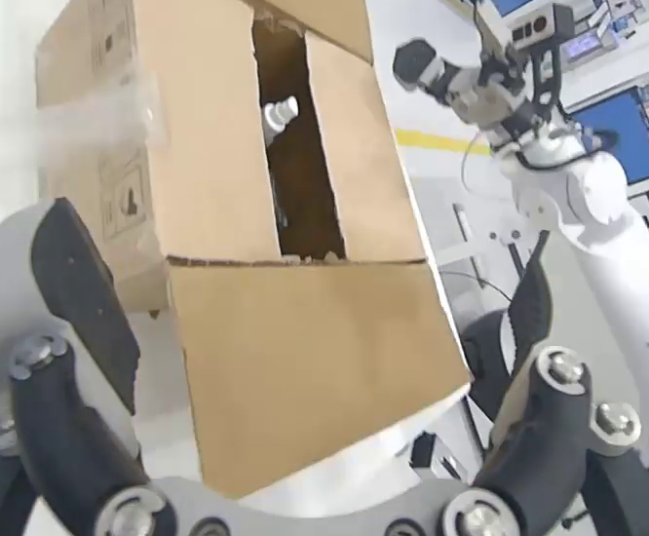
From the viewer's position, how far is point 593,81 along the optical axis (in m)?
6.747

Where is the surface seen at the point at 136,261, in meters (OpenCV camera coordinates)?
(-0.106, -0.003, 0.261)

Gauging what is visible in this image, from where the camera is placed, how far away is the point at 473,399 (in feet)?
6.586

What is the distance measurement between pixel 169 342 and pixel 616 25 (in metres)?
8.073

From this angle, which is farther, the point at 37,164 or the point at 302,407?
the point at 37,164

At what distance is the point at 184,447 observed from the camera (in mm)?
408

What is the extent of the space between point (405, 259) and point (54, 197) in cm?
31.2

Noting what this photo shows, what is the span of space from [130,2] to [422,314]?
339 mm

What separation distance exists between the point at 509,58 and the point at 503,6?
5.210 metres

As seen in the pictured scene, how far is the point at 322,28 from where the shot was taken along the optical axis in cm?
44.0

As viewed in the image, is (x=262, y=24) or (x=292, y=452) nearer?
(x=292, y=452)

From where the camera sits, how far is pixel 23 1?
1.232 ft

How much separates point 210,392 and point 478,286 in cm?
249.5

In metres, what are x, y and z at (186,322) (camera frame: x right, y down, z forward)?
(-0.072, 0.028, 0.246)

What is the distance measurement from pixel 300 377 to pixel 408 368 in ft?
0.407

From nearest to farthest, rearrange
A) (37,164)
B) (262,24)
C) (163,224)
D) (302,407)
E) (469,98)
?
(163,224)
(302,407)
(37,164)
(262,24)
(469,98)

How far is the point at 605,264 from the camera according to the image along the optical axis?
1.593 feet

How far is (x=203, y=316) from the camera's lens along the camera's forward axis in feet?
0.840

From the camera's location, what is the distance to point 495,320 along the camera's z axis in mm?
2077

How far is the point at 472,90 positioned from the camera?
45.2 centimetres

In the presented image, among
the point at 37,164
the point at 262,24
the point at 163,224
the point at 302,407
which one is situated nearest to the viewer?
the point at 163,224

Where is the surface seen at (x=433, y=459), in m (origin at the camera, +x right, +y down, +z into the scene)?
(0.378, 0.666, 1.710)
